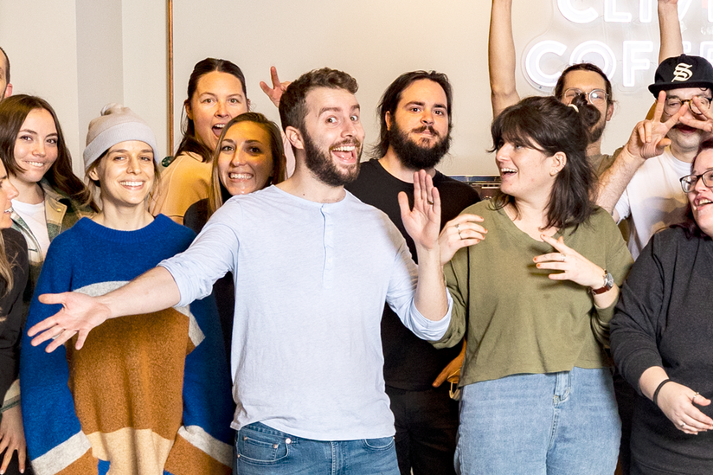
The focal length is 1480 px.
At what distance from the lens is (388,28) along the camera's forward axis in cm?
630

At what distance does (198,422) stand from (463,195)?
3.37 ft

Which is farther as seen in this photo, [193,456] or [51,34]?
[51,34]

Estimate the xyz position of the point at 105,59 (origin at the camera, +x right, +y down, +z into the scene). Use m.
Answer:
(-0.98, -0.70, 5.97)

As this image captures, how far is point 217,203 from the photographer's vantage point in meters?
4.48

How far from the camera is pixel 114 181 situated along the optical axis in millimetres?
3682

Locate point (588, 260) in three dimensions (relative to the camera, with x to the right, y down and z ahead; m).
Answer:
(0.58, 0.06, 3.65)

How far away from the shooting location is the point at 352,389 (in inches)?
140

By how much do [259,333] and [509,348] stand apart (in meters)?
0.60

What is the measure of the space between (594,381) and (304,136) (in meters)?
0.94

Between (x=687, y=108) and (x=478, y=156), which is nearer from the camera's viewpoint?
(x=687, y=108)

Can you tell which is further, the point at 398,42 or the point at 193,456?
the point at 398,42

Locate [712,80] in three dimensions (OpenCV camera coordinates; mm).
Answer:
(980, -435, 4027)

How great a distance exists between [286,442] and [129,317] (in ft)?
1.75

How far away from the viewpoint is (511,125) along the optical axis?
3.57m

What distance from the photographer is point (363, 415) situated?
357 centimetres

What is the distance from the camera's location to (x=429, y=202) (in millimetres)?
3484

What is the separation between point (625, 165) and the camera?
12.7ft

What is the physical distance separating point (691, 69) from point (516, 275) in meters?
0.88

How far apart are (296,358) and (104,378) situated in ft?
1.75

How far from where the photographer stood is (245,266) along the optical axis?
3561mm
